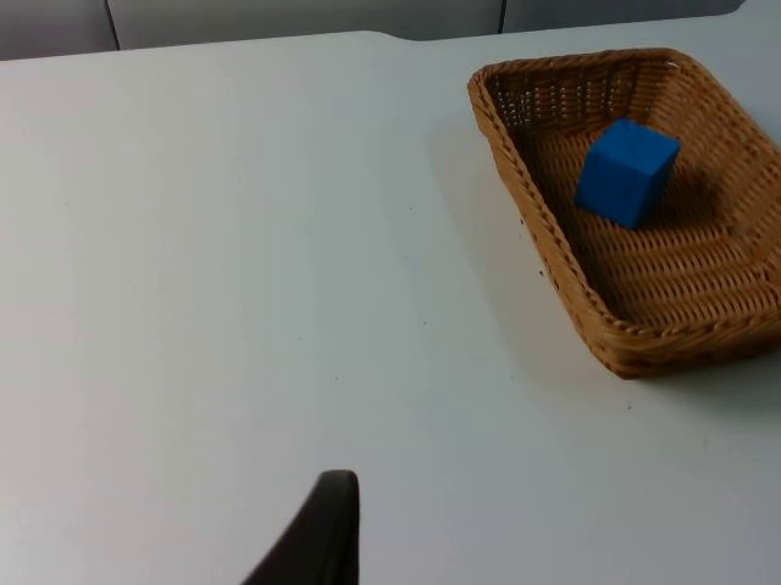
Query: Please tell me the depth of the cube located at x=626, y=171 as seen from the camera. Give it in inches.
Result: Roughly 21.1 inches.
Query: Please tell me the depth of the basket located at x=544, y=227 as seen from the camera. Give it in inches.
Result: Roughly 19.3 inches.
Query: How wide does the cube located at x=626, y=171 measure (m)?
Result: Roughly 0.065 meters.
